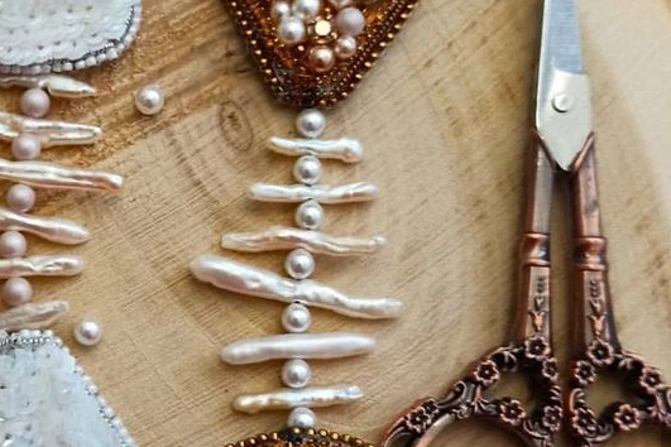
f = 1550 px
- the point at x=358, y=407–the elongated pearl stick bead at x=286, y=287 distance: 17 mm
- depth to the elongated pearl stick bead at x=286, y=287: 191 mm
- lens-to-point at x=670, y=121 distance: 196 mm
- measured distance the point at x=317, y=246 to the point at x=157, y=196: 21 mm
